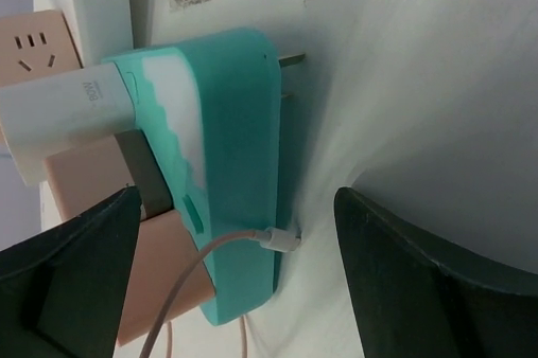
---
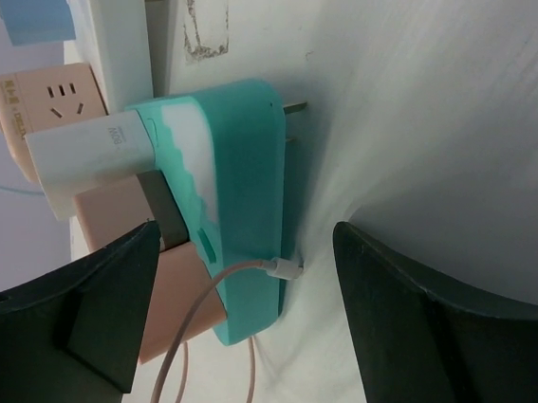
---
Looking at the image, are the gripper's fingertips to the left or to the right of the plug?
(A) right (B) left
A

